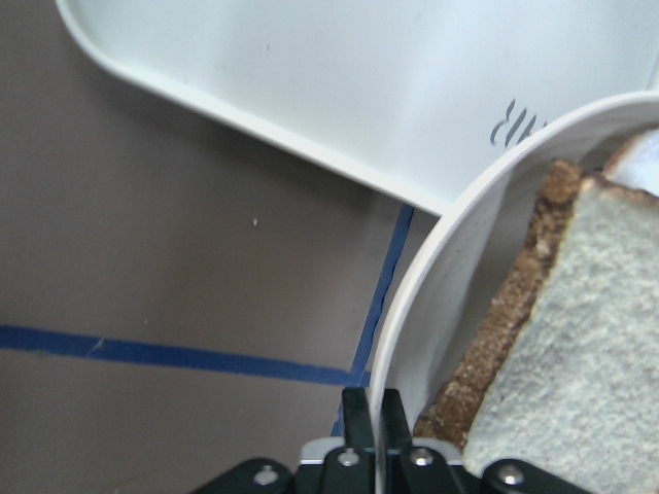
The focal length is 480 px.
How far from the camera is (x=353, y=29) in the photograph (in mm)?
220

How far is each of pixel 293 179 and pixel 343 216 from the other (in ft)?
0.11

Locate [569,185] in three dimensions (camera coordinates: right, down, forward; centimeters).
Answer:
(7.6, -2.0, 15.8)

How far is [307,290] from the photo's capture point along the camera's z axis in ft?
0.82

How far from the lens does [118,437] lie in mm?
228

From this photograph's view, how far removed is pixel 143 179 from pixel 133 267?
0.127 feet

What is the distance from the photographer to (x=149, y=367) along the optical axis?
0.23m

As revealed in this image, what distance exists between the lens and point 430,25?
23.7 centimetres

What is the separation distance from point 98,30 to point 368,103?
119 millimetres

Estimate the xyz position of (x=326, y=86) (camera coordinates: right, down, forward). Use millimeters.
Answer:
(-5, -74, 223)

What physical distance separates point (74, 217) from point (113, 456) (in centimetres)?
11.8

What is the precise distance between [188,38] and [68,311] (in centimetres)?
12.3

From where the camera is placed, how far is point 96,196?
0.19 meters

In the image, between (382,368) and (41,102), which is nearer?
(382,368)

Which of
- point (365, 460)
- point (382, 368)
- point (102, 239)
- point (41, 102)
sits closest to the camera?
point (365, 460)

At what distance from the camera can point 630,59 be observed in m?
0.31

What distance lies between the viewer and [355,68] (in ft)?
0.74

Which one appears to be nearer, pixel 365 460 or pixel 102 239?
pixel 365 460

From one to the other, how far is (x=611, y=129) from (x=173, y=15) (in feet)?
0.57

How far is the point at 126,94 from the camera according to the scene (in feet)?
0.62

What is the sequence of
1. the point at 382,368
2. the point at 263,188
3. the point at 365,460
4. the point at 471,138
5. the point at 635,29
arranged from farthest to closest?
the point at 635,29
the point at 471,138
the point at 263,188
the point at 382,368
the point at 365,460

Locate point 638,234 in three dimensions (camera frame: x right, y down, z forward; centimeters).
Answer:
(10.1, -0.4, 16.1)

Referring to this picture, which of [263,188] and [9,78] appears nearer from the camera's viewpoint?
[9,78]
